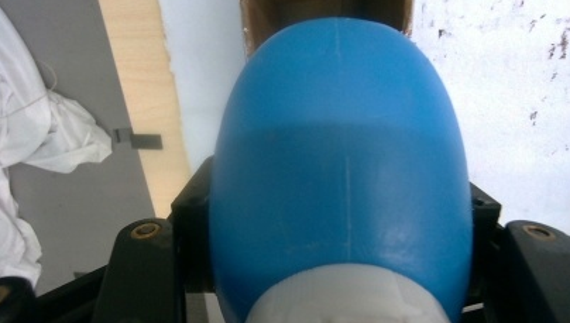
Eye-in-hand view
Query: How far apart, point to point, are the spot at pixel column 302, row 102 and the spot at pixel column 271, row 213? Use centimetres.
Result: 2.5 centimeters
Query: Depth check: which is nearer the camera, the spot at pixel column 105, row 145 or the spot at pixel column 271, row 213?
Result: The spot at pixel column 271, row 213
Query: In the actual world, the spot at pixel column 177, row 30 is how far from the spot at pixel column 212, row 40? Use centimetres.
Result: 4.2 centimeters
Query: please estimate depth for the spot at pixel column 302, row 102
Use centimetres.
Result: 6.7 centimeters
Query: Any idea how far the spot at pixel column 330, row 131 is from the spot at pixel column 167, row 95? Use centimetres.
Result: 37.2 centimeters
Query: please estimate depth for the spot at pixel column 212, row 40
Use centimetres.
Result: 34.9 centimeters
